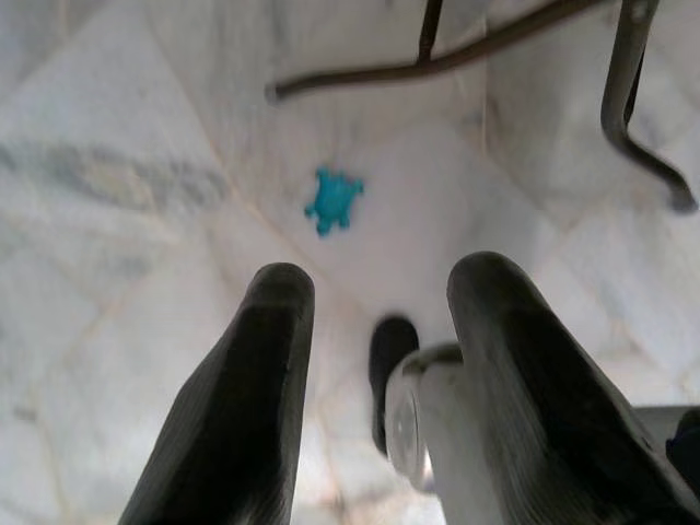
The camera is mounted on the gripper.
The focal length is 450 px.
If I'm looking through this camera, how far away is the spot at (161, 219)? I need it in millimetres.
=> Around 633 mm.
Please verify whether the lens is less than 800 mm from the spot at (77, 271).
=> Yes.
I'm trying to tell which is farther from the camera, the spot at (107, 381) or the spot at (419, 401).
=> The spot at (107, 381).
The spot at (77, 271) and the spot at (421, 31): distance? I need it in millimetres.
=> Around 604 mm.
